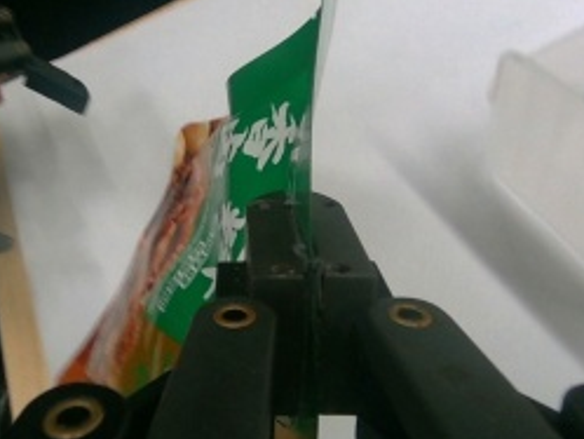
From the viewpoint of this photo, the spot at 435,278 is 253 mm away.
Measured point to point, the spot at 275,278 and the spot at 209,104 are 281 mm apart.
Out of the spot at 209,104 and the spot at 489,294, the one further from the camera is the spot at 209,104.
